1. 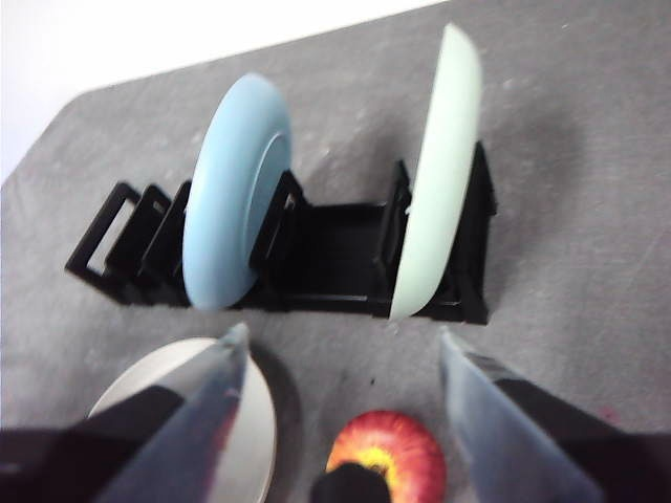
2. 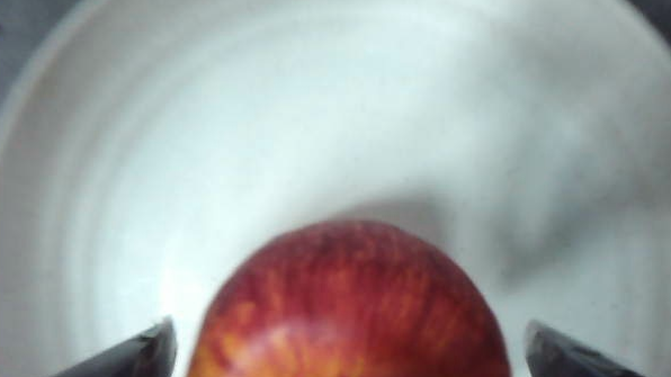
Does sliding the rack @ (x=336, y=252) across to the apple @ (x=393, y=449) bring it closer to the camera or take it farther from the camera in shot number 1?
closer

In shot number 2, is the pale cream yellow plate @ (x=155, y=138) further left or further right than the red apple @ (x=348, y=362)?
left

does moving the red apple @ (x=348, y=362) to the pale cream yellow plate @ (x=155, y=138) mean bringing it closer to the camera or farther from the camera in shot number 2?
farther

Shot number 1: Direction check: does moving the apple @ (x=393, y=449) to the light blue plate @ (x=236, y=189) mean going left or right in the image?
left

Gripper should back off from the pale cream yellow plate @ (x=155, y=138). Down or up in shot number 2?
down

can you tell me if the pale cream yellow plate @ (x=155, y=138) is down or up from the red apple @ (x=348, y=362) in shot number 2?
up

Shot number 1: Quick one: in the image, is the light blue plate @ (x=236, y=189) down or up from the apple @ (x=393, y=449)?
up

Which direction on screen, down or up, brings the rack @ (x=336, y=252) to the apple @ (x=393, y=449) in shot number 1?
down

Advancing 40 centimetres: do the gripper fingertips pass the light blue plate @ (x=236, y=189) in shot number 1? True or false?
true

